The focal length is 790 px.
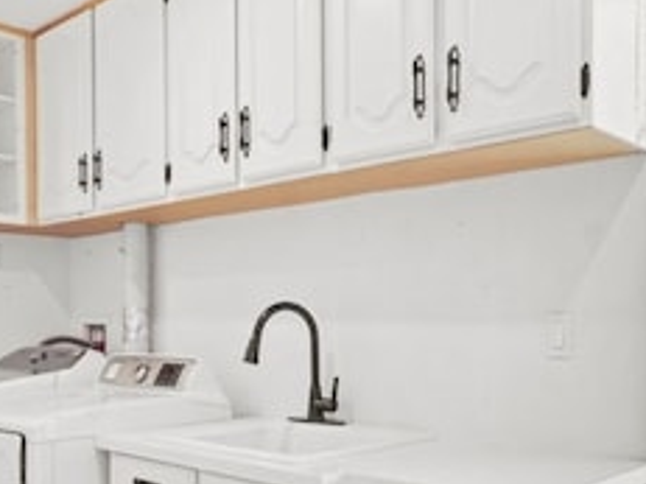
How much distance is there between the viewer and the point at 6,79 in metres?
3.49

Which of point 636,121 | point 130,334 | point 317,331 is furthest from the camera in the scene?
point 130,334

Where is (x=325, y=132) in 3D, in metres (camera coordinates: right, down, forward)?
(0.02, -0.27, 2.06)

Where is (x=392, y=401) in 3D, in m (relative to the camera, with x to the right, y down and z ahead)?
(0.21, 0.48, 2.29)

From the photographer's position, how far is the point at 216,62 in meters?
2.42

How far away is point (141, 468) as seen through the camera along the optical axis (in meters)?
2.09

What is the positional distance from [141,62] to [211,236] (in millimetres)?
641

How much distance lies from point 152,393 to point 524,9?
5.54 feet

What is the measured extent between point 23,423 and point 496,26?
157 centimetres

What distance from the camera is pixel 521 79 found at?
165 cm

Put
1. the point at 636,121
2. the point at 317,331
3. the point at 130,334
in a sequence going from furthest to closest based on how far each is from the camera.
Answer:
the point at 130,334, the point at 317,331, the point at 636,121

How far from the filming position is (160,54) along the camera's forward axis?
2659 millimetres

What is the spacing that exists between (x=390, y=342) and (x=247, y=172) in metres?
0.65

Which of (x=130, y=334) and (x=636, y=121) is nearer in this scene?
(x=636, y=121)

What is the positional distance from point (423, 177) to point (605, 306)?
610mm

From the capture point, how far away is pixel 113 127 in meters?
2.87

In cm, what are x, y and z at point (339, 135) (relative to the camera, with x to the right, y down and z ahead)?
(5, -26, 202)

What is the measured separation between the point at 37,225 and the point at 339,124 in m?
1.76

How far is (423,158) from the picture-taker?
1.86 meters

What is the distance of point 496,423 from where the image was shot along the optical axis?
2019mm

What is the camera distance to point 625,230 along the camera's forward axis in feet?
5.92

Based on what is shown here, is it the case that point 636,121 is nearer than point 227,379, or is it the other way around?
point 636,121

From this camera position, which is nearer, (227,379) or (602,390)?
(602,390)
